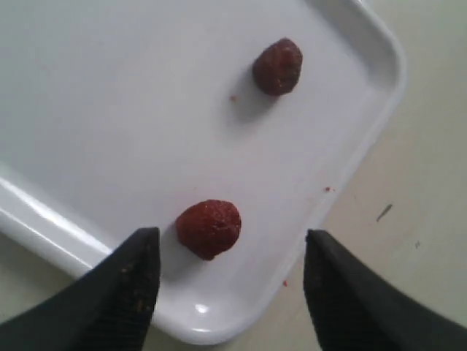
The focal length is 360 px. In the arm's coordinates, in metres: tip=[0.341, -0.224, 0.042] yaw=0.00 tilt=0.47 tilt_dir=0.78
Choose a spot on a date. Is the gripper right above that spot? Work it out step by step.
Date: at (208, 229)
Where the gripper would land: (207, 231)
Gap right in the picture ~ 0.000 m
Gap up in the picture ~ 0.000 m
Picture right, in the arm's axes = (cos(yaw), sin(yaw)) = (cos(0.00), sin(0.00)) = (1.000, 0.000)
Picture up, in the arm's axes = (-sin(yaw), cos(yaw)) = (0.000, 1.000)
Move = gap right * picture right + gap up * picture up = 0.000 * (1.000, 0.000) + 0.000 * (0.000, 1.000) = (0.000, 0.000) m
Target = tip + move = (0.341, -0.224) + (0.000, 0.000) = (0.341, -0.224) m
Distance to move = sqrt(0.000**2 + 0.000**2) = 0.000 m
Lined up (within 0.02 m)? 0.000 < 0.02, so yes
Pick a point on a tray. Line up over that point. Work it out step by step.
Tray: at (44, 220)
Where the gripper would land: (207, 231)
Gap right in the picture ~ -0.065 m
Gap up in the picture ~ 0.005 m
Picture right, in the arm's axes = (cos(yaw), sin(yaw)) = (cos(0.00), sin(0.00)) = (1.000, 0.000)
Picture up, in the arm's axes = (-sin(yaw), cos(yaw)) = (0.000, 1.000)
Move = gap right * picture right + gap up * picture up = -0.065 * (1.000, 0.000) + 0.005 * (0.000, 1.000) = (-0.065, 0.005) m
Target = tip + move = (0.341, -0.224) + (-0.065, 0.005) = (0.276, -0.219) m
Distance to move = sqrt((-0.065)**2 + 0.005**2) = 0.065 m
Lined up before moving (within 0.02 m)? 0.065 >= 0.02, so no
